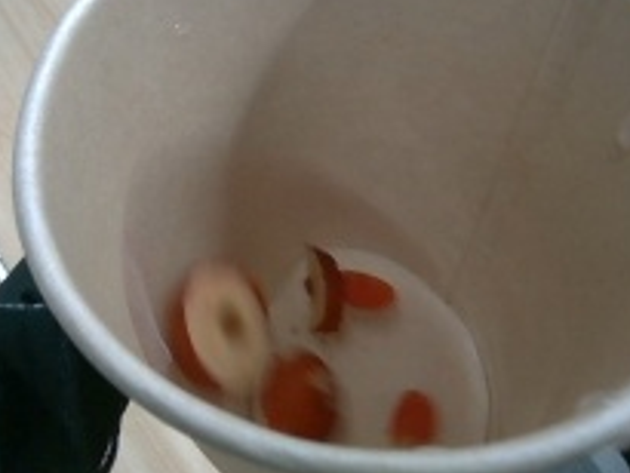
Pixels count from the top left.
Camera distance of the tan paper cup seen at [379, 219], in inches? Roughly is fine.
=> ~6 in
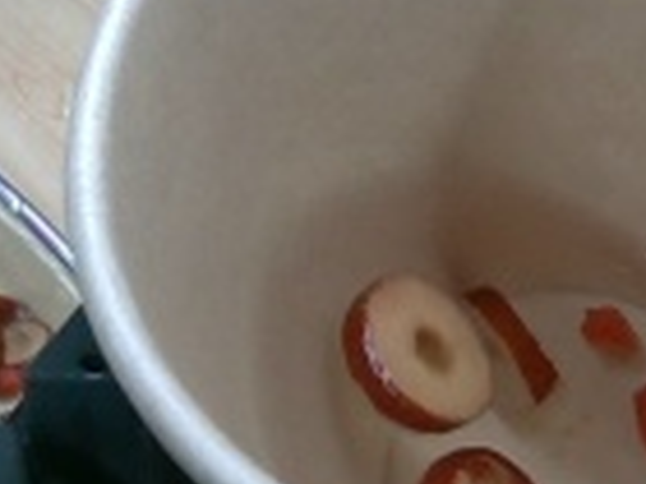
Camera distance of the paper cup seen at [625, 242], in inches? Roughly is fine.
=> ~6 in
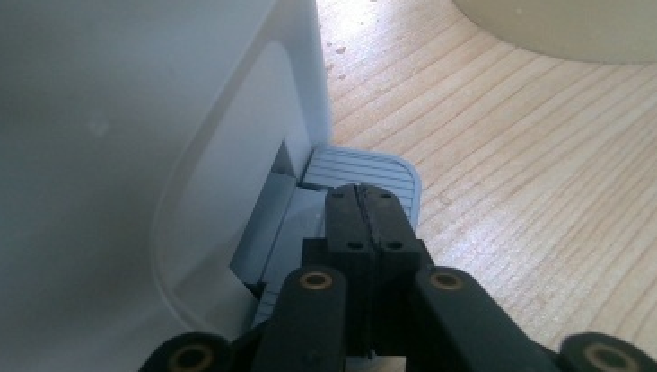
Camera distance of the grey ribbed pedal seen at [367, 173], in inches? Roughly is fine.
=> ~5 in
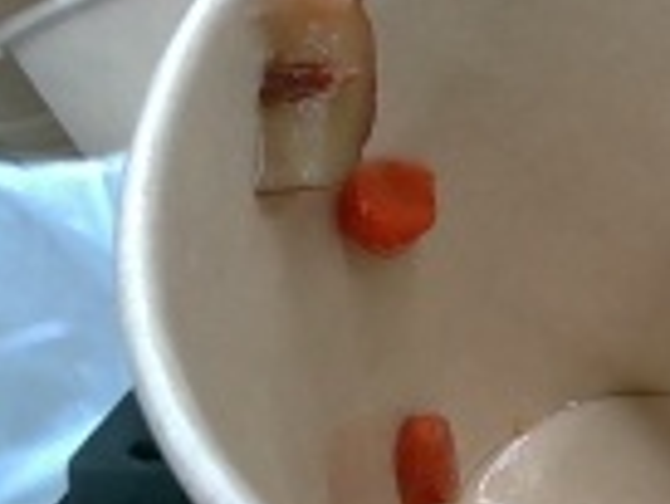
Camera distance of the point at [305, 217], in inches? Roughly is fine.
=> ~4 in
